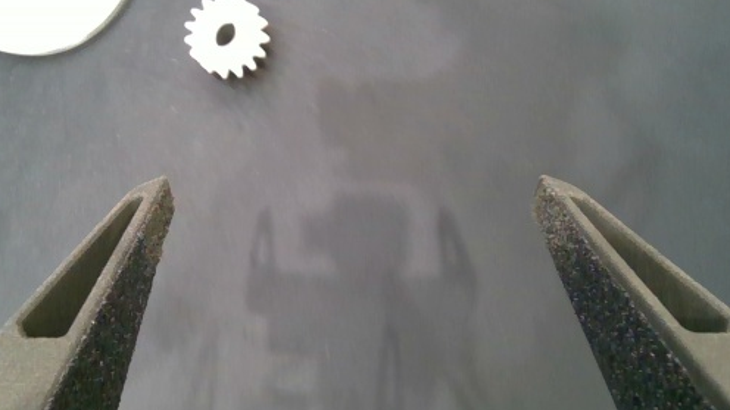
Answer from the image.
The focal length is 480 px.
If the arm was aimed at the white disc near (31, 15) but stopped at the gear, on which side of its target did it miss, right or left?
=> right
To bring the white disc horizontally closer to the gear, is moving it leftward in the image the wrong way?
=> yes
